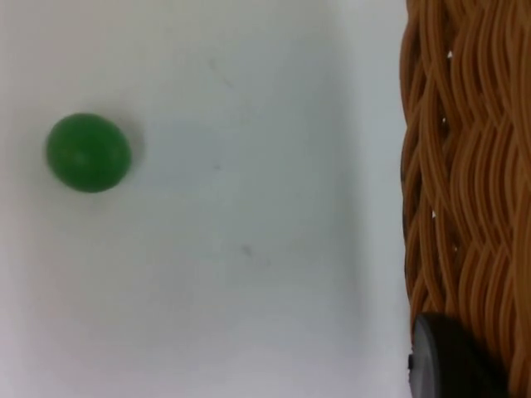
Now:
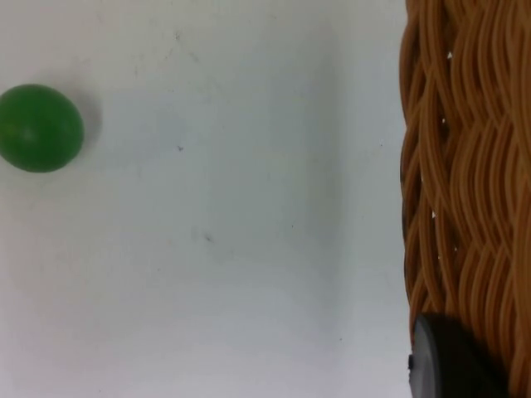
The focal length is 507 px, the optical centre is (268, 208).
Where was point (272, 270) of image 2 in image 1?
[306, 285]
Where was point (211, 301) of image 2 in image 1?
[247, 314]
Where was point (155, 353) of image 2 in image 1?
[195, 364]
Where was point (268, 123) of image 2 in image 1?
[300, 143]
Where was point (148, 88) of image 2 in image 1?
[187, 113]
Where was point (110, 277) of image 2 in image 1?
[153, 290]
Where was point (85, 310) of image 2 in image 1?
[130, 322]
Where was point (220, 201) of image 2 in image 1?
[255, 218]
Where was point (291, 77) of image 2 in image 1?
[322, 99]
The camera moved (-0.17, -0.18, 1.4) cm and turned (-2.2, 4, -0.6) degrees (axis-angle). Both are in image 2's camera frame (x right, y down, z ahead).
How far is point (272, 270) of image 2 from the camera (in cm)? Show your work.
Same point in image 1: (306, 285)
Lens distortion: small
Without the rotation = (306, 285) rotated by (2.2, -4, 0.6) degrees = (270, 265)
Disparity in y = 265 − 270 = -5 px, too small to triangulate
Depth ≈ 34.1 cm
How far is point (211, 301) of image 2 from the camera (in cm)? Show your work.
Same point in image 1: (247, 314)
Lens distortion: small
Without the rotation = (247, 314) rotated by (2.2, -4, 0.6) degrees = (211, 294)
Disparity in y = 294 − 301 = -7 px, too small to triangulate
Depth ≈ 32.0 cm
